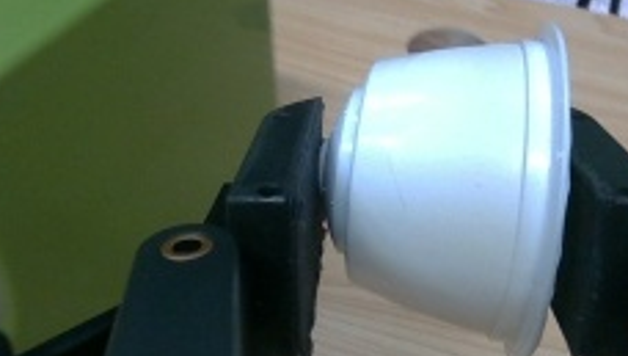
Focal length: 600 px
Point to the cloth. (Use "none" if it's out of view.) none
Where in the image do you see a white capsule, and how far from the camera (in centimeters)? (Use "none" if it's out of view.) x=455, y=189, 7.9 cm
